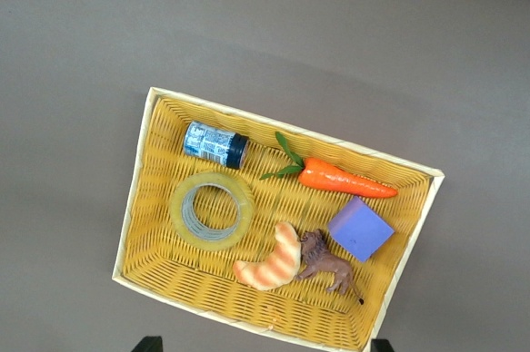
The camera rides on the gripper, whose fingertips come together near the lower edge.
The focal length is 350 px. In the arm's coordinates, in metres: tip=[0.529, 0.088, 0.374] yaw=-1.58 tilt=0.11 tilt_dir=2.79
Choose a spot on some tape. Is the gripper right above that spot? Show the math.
Tape: pixel (198, 235)
Where the gripper would land: (292, 204)
Gap right in the picture: about -0.133 m
Gap up in the picture: about -0.037 m
Picture right, in the arm's axes = (cos(yaw), sin(yaw)) = (cos(-1.58), sin(-1.58)) = (-0.009, -1.000)
Picture up, in the arm's axes = (-sin(yaw), cos(yaw)) = (1.000, -0.009)
Move = gap right * picture right + gap up * picture up = -0.133 * (-0.009, -1.000) + (-0.037) * (1.000, -0.009) = (-0.036, 0.133) m
Target = tip + move = (0.529, 0.088) + (-0.036, 0.133) = (0.493, 0.221) m
Distance to move = sqrt((-0.036)^2 + 0.133^2) = 0.138 m
Lined up (within 0.02 m)? 0.138 >= 0.02, so no
